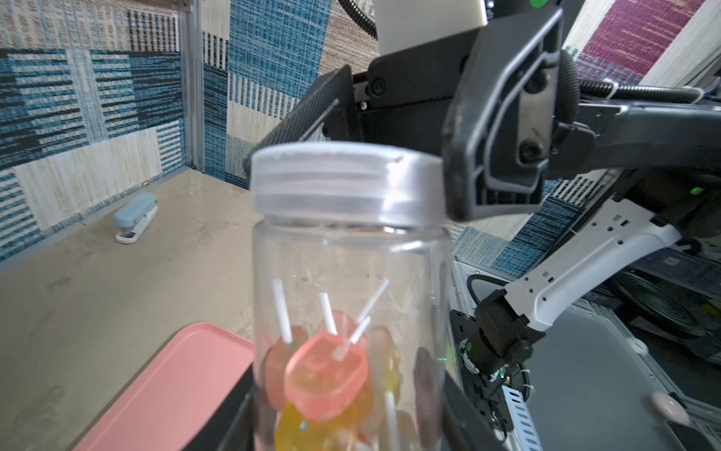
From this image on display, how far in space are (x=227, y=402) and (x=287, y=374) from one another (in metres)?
0.02

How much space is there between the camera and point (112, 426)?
26.9cm

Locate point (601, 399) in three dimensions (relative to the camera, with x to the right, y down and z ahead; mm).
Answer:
(484, 322, 481)

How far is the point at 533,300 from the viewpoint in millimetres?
366

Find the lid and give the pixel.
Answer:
(343, 183)

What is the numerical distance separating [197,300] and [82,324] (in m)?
0.13

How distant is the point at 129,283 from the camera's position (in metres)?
0.40

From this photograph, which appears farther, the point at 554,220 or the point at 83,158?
the point at 554,220

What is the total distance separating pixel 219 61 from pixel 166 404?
62.6 centimetres

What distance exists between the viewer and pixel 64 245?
16.31 inches

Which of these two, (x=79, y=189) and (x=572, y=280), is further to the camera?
(x=79, y=189)

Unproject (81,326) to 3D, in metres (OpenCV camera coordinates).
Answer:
(-0.354, 0.134, 0.333)

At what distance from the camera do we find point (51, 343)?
0.31m

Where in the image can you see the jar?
(351, 274)

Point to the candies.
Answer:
(326, 375)

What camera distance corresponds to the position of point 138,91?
0.51m

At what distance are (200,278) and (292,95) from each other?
41.9 centimetres

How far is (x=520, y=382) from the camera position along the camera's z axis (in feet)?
1.46

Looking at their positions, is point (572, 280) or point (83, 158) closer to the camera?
point (572, 280)

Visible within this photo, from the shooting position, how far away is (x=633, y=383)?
53.3 centimetres
